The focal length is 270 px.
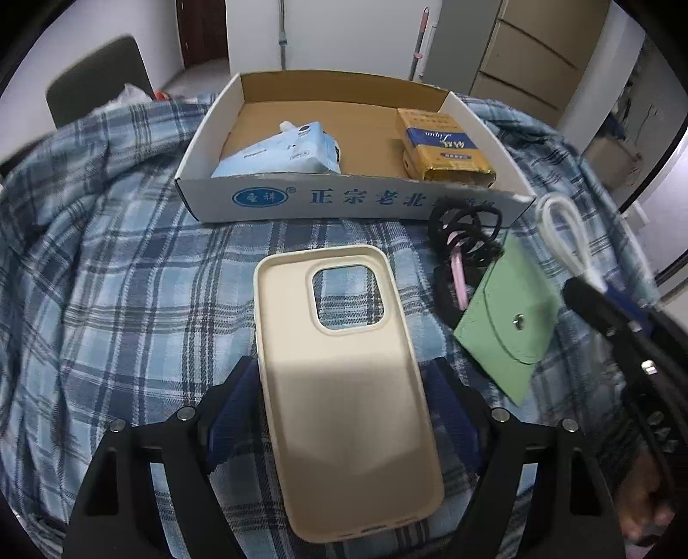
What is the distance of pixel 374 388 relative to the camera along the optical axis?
0.119 metres

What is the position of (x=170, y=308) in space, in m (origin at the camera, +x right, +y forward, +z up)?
(-0.099, 0.127, -0.011)

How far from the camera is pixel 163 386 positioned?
0.355 feet

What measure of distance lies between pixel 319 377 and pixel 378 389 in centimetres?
2.8

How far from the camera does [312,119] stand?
216 mm

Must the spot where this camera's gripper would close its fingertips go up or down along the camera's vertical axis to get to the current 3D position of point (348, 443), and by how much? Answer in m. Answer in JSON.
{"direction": "down", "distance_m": 0.035}

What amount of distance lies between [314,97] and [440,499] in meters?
0.350

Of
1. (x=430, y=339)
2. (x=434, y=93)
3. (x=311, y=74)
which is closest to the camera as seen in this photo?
(x=430, y=339)

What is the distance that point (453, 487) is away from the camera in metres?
0.098

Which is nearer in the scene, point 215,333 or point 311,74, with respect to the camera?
point 215,333

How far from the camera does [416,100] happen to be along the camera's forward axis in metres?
0.239

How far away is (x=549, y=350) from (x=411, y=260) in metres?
0.119

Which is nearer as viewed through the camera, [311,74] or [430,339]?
[430,339]

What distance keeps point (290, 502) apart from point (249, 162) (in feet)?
0.576

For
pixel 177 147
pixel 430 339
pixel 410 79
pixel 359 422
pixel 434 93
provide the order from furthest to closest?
pixel 410 79
pixel 434 93
pixel 177 147
pixel 430 339
pixel 359 422

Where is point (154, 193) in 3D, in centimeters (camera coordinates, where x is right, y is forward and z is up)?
(-15.3, 16.2, 7.8)

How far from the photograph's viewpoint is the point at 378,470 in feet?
0.330

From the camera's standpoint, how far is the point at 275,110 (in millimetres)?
219

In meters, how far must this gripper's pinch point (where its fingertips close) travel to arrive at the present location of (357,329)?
0.017

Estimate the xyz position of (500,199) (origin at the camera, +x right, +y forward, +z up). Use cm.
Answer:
(10.8, 15.1, 6.2)

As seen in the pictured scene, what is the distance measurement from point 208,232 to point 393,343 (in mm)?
133

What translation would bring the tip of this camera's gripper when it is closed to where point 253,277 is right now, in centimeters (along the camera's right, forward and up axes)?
(-4.8, 0.5, 4.2)

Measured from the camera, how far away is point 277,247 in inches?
5.97

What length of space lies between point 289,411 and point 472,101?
0.388 meters

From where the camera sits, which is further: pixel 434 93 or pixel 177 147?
pixel 434 93

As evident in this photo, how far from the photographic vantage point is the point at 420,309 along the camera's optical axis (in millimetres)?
138

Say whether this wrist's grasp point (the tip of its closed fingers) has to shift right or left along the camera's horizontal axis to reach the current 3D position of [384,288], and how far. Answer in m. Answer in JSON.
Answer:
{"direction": "right", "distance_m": 0.022}
